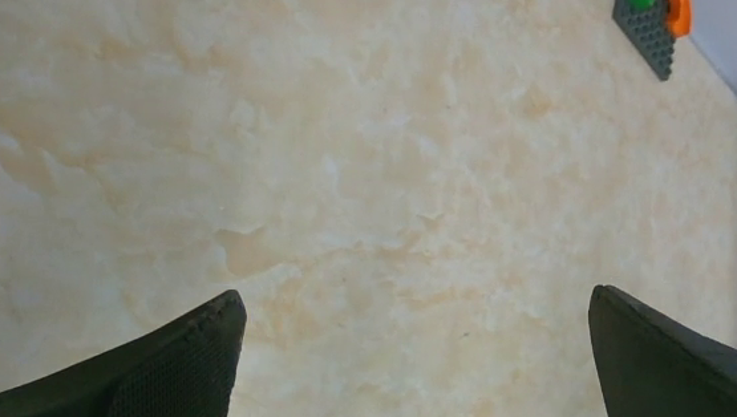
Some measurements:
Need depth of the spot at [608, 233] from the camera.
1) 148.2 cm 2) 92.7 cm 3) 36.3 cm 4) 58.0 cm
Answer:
4
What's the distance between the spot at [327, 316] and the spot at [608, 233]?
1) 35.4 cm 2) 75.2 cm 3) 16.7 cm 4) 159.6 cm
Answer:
1
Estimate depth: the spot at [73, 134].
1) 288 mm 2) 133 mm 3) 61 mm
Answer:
1
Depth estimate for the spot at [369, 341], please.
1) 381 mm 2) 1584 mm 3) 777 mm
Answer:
1
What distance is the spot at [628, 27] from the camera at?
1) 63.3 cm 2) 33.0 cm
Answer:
1
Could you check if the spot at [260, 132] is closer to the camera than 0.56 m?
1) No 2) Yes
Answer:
2
